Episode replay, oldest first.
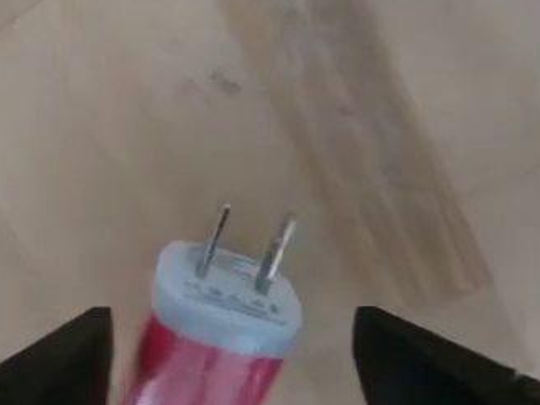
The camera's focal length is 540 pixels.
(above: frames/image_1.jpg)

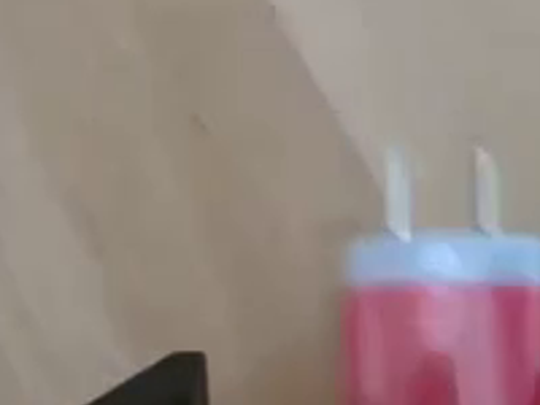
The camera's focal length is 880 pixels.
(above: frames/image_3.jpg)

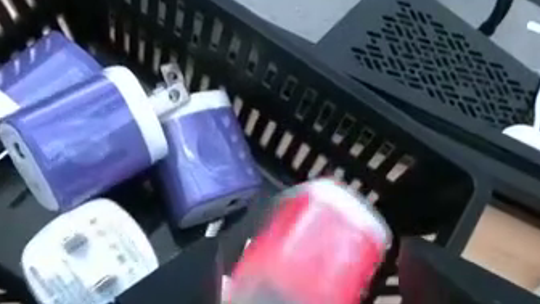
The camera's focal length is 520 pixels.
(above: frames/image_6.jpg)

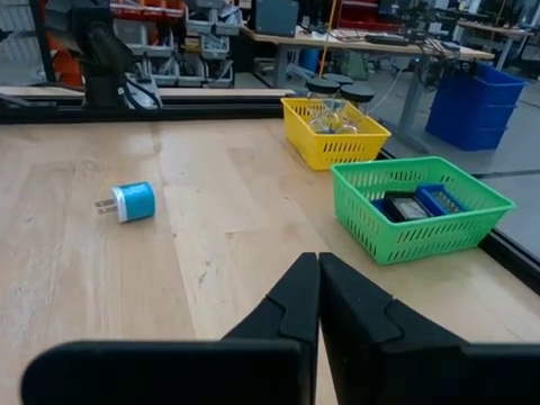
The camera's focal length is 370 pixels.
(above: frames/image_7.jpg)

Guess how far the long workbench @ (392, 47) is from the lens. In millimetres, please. 2223 millimetres
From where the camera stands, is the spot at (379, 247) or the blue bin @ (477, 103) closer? the spot at (379, 247)
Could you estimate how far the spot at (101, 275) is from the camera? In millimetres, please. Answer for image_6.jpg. 132 millimetres
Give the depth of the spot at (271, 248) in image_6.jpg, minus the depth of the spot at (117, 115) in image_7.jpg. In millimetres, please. -430 millimetres
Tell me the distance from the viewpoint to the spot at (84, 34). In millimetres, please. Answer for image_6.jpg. 188 millimetres
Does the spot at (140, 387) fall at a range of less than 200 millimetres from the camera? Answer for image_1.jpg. yep
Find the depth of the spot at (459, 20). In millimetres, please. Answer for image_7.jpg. 4253 millimetres
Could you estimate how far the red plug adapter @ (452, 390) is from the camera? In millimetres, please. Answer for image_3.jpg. 105 millimetres
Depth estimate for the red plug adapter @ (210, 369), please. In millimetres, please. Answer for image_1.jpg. 92 millimetres
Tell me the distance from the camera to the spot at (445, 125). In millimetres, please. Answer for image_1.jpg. 111 millimetres
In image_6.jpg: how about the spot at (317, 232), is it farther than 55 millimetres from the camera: yep
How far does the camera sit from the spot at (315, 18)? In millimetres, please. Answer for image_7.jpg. 3118 millimetres
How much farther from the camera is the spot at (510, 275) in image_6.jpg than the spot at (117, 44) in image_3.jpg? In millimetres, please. 31 millimetres
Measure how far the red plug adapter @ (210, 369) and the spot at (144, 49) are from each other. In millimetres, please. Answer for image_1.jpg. 64 millimetres
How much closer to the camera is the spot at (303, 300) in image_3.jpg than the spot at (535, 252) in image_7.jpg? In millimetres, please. 1639 millimetres
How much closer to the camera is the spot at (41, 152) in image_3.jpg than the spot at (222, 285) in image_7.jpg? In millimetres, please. 146 millimetres
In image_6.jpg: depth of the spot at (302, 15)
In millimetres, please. 1253 millimetres
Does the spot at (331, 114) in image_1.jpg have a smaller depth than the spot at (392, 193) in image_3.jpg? yep
